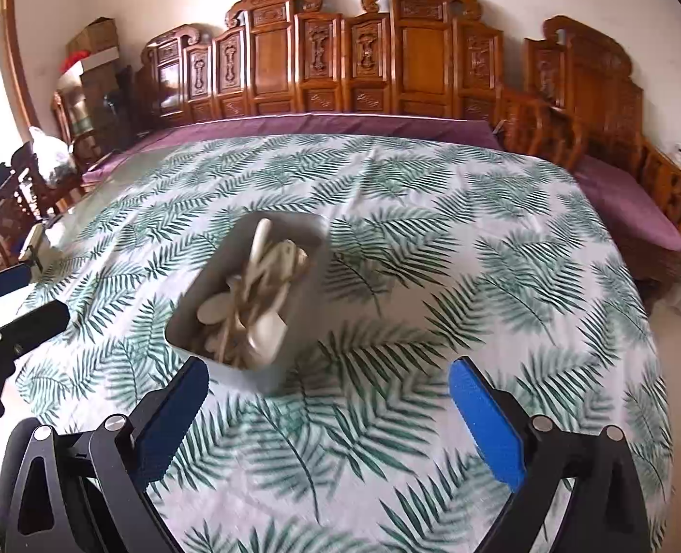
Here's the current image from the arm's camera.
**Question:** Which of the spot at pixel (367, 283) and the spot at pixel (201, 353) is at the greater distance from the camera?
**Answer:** the spot at pixel (367, 283)

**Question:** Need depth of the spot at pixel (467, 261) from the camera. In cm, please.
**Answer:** 36.4 cm

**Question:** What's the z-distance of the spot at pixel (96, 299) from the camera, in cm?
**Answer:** 35.5 cm

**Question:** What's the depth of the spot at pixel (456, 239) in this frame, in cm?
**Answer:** 39.3 cm

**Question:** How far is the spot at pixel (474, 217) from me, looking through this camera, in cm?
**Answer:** 42.9 cm

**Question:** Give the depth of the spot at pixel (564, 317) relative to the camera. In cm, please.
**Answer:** 29.0 cm

